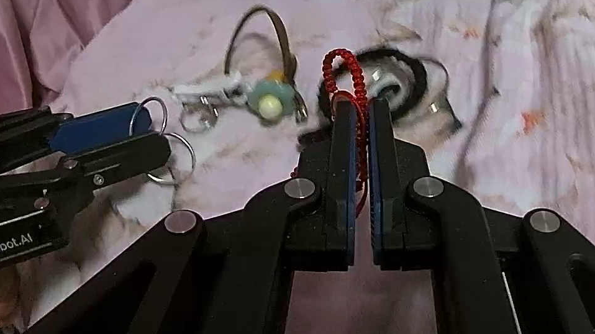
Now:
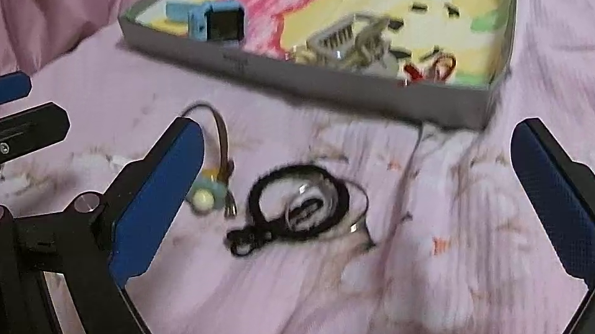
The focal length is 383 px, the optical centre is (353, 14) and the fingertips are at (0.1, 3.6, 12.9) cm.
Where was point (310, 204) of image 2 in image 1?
[385, 91]
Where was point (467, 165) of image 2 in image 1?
[550, 20]
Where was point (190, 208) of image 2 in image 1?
[257, 119]
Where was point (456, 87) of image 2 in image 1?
out of view
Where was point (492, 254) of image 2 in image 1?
[591, 117]
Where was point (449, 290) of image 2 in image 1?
[546, 166]
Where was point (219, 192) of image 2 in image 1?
[286, 95]
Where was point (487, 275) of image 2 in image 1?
[588, 142]
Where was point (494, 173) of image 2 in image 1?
[580, 26]
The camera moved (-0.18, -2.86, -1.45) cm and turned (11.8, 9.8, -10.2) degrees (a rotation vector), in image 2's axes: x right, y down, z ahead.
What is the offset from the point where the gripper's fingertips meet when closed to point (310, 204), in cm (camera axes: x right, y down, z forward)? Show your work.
In image 1: (385, 91)
Lens distortion: too large to triangulate
Estimated depth ≈ 18.3 cm
Right of the camera ≈ -2.3 cm
Down from the camera ≈ 10.0 cm
Offset = (right, down, depth) - fingertips = (-2.3, 10.0, 18.3) - (0.1, 3.6, 12.9) = (-2.4, 6.4, 5.4) cm
If I closed now, would that point be between the fingertips? no
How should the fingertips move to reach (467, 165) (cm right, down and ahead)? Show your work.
In image 1: (550, 20)
Lens distortion: too large to triangulate
Estimated depth ≈ 18.4 cm
Right of the camera ≈ 6.0 cm
Down from the camera ≈ 7.9 cm
Offset = (right, down, depth) - fingertips = (6.0, 7.9, 18.4) - (0.1, 3.6, 12.9) = (5.9, 4.3, 5.5) cm
If I closed now, would that point be between the fingertips? no
